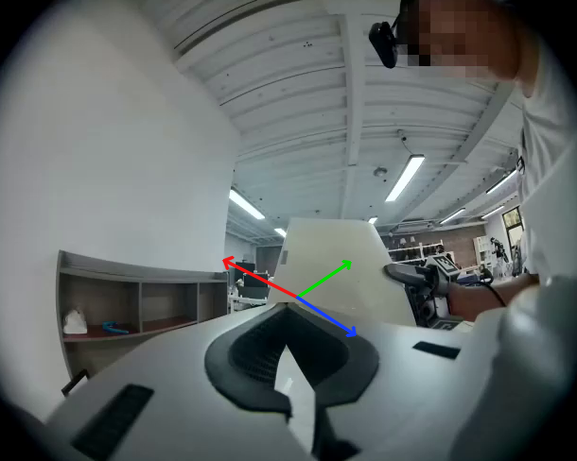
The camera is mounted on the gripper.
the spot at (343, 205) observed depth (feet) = 10.3
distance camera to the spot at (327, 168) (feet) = 7.1
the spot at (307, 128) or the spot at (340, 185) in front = spot at (307, 128)
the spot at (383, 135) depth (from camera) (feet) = 5.0
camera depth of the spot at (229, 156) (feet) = 4.2
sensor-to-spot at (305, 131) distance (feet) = 5.2
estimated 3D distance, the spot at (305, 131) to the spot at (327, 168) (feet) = 2.5
